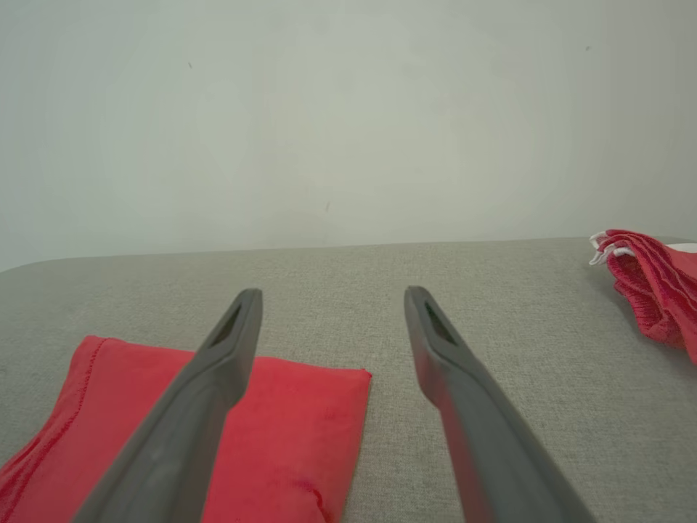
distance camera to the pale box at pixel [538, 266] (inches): Not in this picture.
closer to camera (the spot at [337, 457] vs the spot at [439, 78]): spot at [337, 457]
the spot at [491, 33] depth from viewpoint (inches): 20
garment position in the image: [295, 428]
